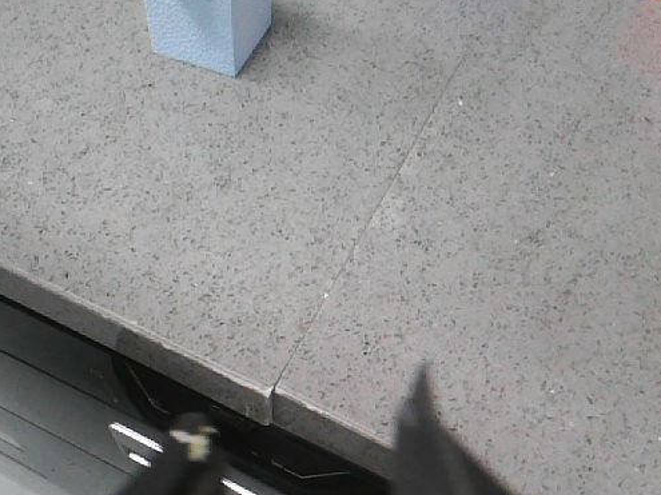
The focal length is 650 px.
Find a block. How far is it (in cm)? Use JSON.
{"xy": [211, 30], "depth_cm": 39.5}
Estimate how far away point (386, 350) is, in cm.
31.0
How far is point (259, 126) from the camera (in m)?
0.391
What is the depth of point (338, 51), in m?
0.432
